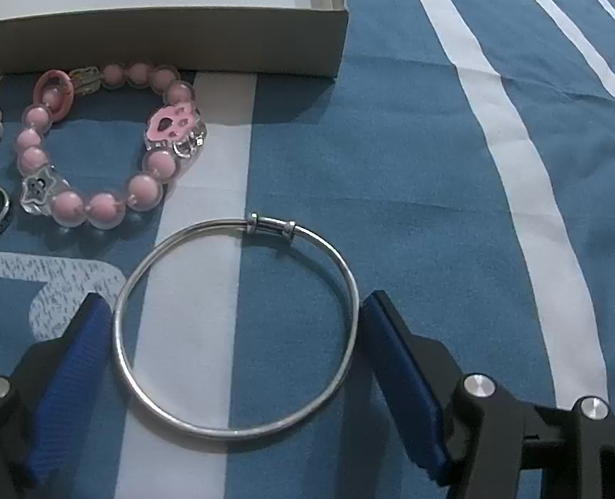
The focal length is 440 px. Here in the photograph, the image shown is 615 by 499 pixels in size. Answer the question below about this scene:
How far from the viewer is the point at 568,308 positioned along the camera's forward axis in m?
0.137

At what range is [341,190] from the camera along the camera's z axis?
151mm

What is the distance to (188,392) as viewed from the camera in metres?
0.109

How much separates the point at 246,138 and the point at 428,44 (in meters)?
0.126

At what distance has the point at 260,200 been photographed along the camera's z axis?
0.144 m

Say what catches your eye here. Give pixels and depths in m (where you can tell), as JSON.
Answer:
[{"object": "tray", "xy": [97, 45], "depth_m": 0.155}, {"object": "silver bangle", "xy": [235, 327]}, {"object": "big pink bead bracelet", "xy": [108, 144]}]

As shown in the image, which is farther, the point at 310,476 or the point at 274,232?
the point at 274,232

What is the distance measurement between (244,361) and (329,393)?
2.5cm

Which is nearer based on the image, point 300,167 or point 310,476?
point 310,476

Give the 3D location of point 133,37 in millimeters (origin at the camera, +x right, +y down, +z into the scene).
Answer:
(-71, -88, 154)

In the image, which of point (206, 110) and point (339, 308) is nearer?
point (339, 308)

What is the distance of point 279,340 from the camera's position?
0.396 feet

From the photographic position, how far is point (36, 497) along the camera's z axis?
8.5 centimetres

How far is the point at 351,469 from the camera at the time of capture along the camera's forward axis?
104 mm

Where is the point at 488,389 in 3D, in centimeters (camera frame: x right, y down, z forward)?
(3.7, 2.8, 7.9)

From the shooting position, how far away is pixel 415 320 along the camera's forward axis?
129mm

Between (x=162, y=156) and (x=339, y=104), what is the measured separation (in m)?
0.079
